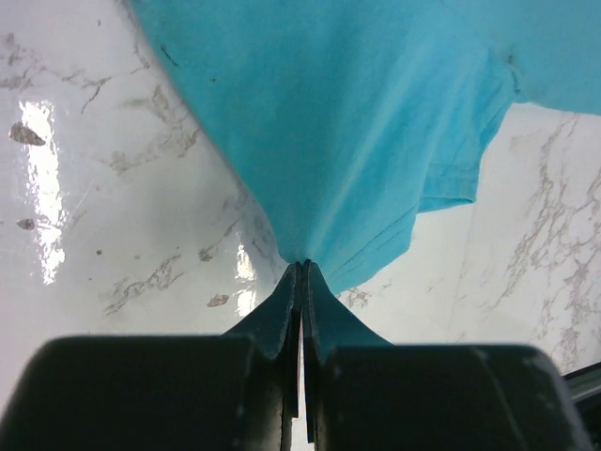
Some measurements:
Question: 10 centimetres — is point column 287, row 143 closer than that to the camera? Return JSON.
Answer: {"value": false}

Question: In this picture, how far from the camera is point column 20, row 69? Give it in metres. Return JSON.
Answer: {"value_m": 0.126}

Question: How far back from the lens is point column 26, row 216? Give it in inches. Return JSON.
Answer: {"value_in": 5.5}

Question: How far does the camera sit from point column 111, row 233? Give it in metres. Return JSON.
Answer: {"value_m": 0.154}

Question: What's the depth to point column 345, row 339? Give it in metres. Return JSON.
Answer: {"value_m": 0.076}

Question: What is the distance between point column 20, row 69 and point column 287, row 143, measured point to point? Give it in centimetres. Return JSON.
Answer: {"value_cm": 10.2}

